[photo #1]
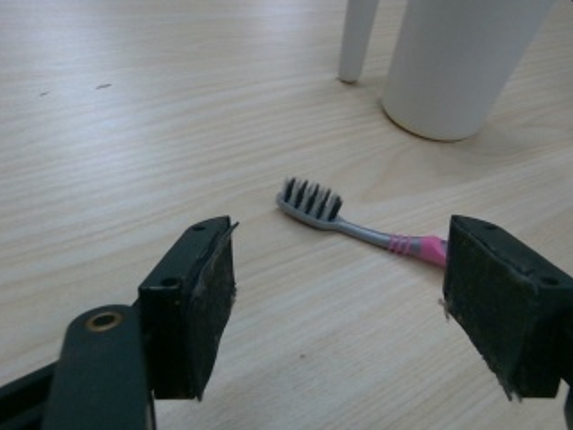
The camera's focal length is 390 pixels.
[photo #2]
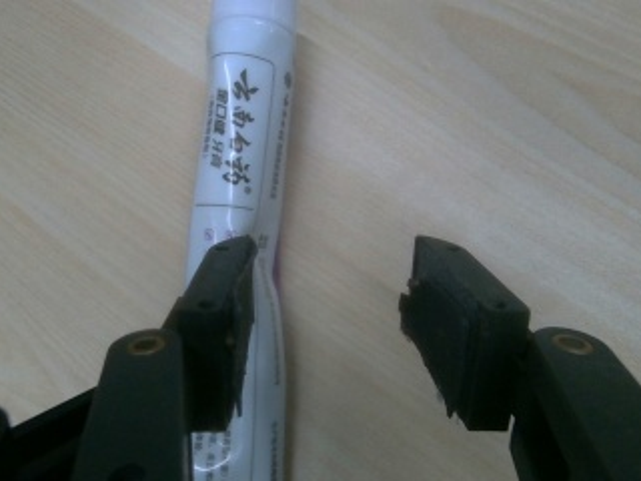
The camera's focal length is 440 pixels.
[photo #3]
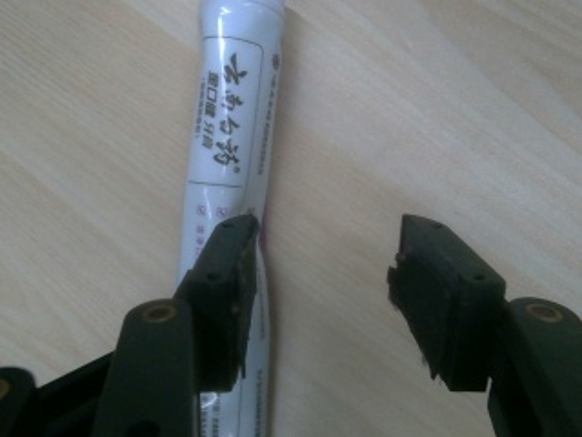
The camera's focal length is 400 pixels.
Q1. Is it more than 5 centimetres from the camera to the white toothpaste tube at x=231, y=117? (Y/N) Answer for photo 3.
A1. Y

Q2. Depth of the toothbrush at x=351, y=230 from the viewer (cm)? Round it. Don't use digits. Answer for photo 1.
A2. Eighteen centimetres

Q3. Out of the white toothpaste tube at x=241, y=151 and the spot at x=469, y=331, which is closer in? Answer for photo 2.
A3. The spot at x=469, y=331

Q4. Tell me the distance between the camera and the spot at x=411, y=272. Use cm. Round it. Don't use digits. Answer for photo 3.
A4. Nine centimetres

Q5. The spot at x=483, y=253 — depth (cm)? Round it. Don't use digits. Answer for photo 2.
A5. Fourteen centimetres

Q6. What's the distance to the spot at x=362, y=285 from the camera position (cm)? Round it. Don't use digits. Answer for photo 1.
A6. Sixteen centimetres

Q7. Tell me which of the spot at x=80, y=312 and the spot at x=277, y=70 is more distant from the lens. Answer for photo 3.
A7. The spot at x=80, y=312

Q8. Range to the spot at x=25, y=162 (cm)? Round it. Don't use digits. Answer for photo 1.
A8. Twenty centimetres

